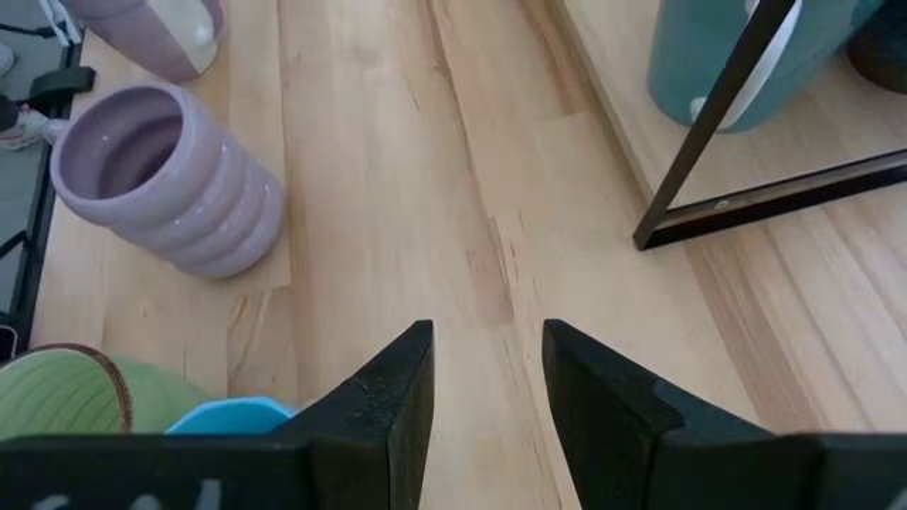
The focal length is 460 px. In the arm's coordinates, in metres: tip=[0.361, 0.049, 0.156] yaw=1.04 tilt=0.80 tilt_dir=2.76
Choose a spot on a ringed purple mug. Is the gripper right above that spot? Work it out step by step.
Ringed purple mug: pixel (156, 176)
Going straight down, the gripper lands at: (516, 414)
Offset right in the image ~ -0.167 m
Offset up in the image ~ 0.103 m
Image right, in the arm's axes = (cos(yaw), sin(yaw)) = (cos(1.04), sin(1.04)) = (0.506, 0.862)
Image up, in the arm's axes = (-sin(yaw), cos(yaw)) = (-0.862, 0.506)
Move = offset right * image right + offset up * image up = -0.167 * (0.506, 0.862) + 0.103 * (-0.862, 0.506) = (-0.173, -0.092) m
Target = tip + move = (0.361, 0.049) + (-0.173, -0.092) = (0.188, -0.043) m
Distance to move = sqrt((-0.173)**2 + (-0.092)**2) = 0.196 m
Lined up (within 0.02 m)? 0.196 >= 0.02, so no
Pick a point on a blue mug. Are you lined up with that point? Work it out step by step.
Blue mug: pixel (700, 26)
Going straight down, the gripper lands at: (516, 414)
Offset right in the image ~ 0.098 m
Offset up in the image ~ 0.159 m
Image right, in the arm's axes = (cos(yaw), sin(yaw)) = (cos(1.04), sin(1.04)) = (0.506, 0.862)
Image up, in the arm's axes = (-sin(yaw), cos(yaw)) = (-0.862, 0.506)
Move = offset right * image right + offset up * image up = 0.098 * (0.506, 0.862) + 0.159 * (-0.862, 0.506) = (-0.087, 0.165) m
Target = tip + move = (0.361, 0.049) + (-0.087, 0.165) = (0.274, 0.214) m
Distance to move = sqrt((-0.087)**2 + 0.165**2) = 0.187 m
Lined up (within 0.02 m)? 0.187 >= 0.02, so no
